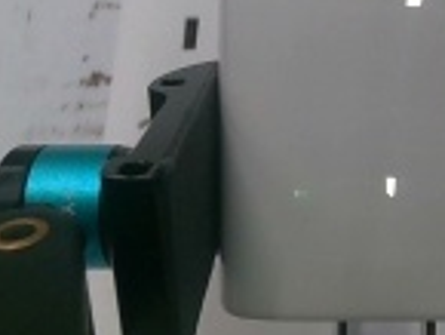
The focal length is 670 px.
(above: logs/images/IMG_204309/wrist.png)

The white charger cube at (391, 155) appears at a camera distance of 0.09 meters.
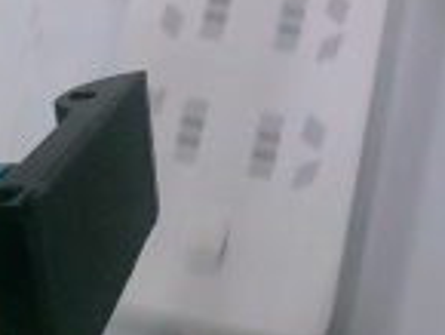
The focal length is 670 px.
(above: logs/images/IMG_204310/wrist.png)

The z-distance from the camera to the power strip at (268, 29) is 0.22 meters.
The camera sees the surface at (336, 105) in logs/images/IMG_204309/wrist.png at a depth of 0.09 meters.
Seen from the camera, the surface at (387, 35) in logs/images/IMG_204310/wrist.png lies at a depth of 0.24 meters.
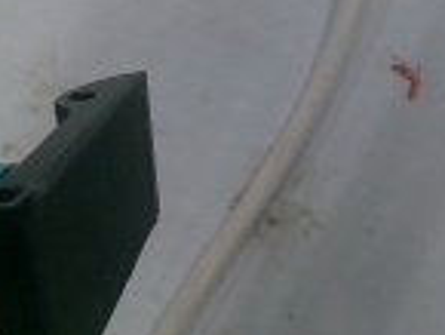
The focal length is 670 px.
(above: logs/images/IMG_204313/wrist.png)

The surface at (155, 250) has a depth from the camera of 0.20 meters.
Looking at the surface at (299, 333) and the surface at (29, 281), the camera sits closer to the surface at (29, 281).
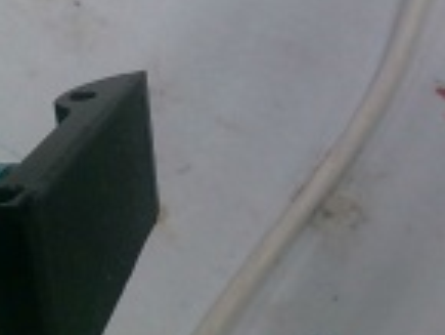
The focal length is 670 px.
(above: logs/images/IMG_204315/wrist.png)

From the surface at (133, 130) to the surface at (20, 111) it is 0.16 meters.
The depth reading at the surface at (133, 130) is 0.11 meters.
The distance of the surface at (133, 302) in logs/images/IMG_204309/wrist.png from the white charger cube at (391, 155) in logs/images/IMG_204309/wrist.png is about 0.04 meters.
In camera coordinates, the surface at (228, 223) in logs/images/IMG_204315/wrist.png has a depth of 0.24 meters.
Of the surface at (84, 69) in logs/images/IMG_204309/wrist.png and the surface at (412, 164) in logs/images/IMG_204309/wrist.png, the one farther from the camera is the surface at (84, 69) in logs/images/IMG_204309/wrist.png.
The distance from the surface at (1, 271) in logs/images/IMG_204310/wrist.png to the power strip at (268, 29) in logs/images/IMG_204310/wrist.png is 0.15 meters.
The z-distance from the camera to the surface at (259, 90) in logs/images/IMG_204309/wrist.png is 0.09 meters.
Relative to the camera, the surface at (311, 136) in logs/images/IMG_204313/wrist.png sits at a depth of 0.19 meters.
